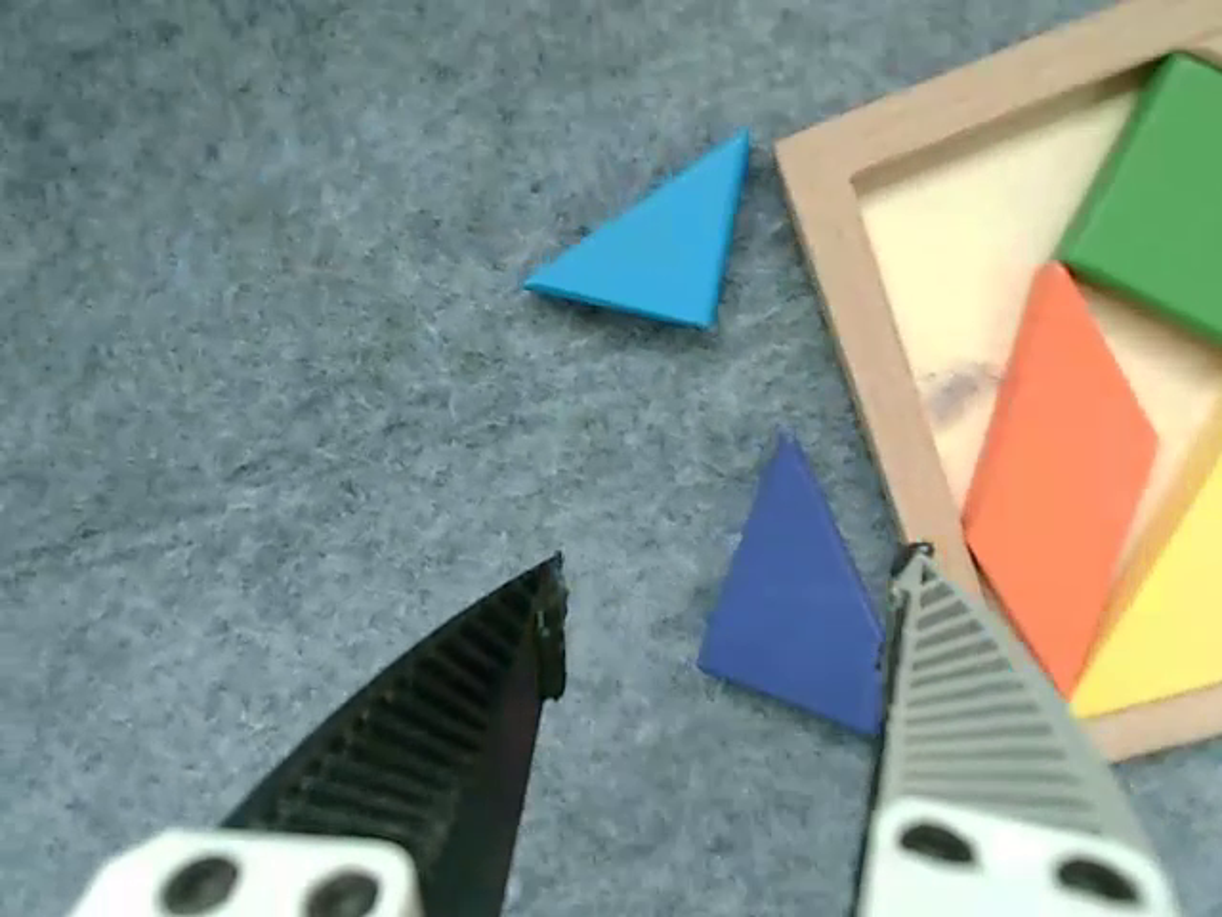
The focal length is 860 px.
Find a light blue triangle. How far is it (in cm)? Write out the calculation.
Pixel: (652, 262)
Edge pixels: (635, 207), (713, 321)
Size in pixels = √((713 − 635)² + (321 − 207)²) = 138 px
Actual size ≈ 2.4 cm
Distance from the camera = focal length × actual size ÷ size in pixels = 860 × 2.4 ÷ 138 = 15.0 cm
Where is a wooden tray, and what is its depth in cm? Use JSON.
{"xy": [936, 191], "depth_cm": 14.9}
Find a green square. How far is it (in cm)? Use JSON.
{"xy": [1142, 237], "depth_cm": 13.8}
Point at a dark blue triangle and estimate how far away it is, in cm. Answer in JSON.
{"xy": [795, 631], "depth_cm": 15.7}
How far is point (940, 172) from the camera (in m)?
0.148
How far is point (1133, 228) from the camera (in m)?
0.138
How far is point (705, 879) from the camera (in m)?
0.179
